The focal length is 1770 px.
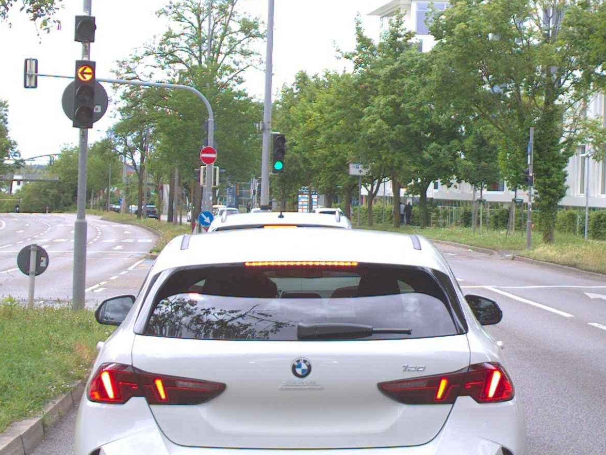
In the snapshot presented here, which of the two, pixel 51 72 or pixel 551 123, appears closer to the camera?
pixel 51 72

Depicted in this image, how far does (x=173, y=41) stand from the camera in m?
79.0

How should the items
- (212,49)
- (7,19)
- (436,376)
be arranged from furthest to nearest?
(212,49), (7,19), (436,376)

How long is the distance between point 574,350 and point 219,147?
1512 inches

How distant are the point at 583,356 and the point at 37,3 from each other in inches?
311

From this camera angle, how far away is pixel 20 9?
16038 millimetres

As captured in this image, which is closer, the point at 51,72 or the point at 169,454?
the point at 169,454

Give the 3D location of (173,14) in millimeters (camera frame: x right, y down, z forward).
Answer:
(-5734, -9395, 78631)

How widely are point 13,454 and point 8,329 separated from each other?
8469mm

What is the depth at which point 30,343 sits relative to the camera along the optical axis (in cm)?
1622

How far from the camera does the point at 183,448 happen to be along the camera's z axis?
21.5 feet

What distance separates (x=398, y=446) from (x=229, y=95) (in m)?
58.8

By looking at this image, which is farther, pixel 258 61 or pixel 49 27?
pixel 258 61

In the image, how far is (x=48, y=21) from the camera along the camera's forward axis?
15.3 m

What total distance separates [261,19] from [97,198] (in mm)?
55810

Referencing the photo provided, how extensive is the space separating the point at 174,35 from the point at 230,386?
2902 inches

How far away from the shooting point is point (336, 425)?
6611 mm

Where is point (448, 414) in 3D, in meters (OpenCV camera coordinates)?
(0.54, 0.68, 6.48)

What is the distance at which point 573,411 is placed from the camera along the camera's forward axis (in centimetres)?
1420

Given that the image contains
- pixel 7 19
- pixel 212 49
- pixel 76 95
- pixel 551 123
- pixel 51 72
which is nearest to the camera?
pixel 7 19

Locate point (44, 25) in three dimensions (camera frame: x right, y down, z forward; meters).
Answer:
(-2.21, -1.71, 15.19)

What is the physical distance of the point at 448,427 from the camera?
6529 millimetres

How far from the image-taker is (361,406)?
658cm
